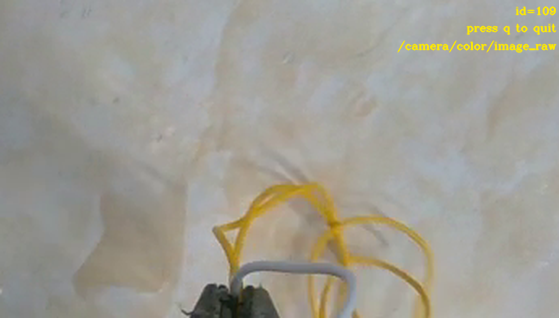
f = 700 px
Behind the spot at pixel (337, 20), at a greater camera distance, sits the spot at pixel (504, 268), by 1.5 in.
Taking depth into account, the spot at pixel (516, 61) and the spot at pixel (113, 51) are 5.0 in apart.
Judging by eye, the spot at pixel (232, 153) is 8.0 in from the camera.
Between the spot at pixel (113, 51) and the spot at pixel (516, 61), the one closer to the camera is the spot at pixel (113, 51).
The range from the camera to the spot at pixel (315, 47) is 8.1 in.
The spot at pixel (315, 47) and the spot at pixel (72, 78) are 2.7 in apart.
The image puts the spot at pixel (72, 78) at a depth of 7.2 in.
